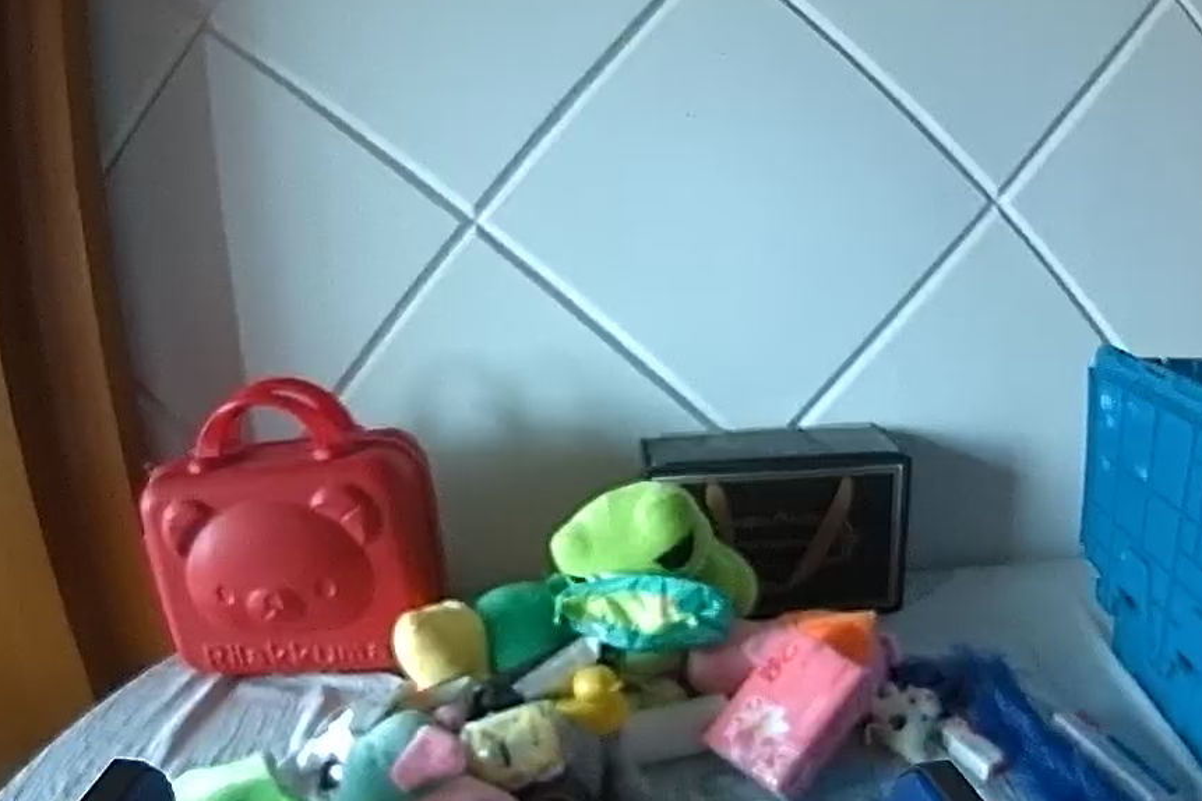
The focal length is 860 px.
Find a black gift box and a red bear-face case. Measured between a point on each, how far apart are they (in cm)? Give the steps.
Black gift box: pixel (783, 512), depth ≈ 85.1 cm
Red bear-face case: pixel (288, 547), depth ≈ 79.6 cm
Gap in the image plane ≈ 48.8 cm
Depth gap = 85.1 - 79.6 = 5.5 cm
Total distance = √(gap in the image plane² + depth gap²) = √(48.8² + 5.5²) = 49.1 cm
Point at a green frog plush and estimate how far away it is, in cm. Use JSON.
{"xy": [651, 547], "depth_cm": 71.2}
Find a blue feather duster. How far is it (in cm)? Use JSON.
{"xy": [1063, 764], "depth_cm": 55.2}
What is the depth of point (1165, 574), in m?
0.551
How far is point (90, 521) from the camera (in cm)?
96.3
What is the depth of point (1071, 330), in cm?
87.8
